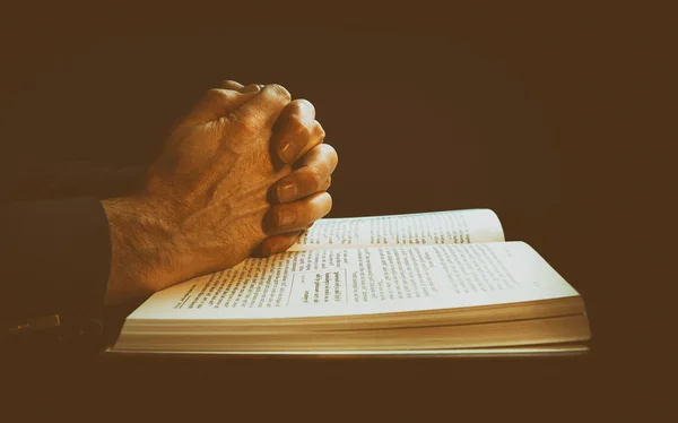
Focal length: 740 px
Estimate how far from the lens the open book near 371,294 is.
0.383 meters
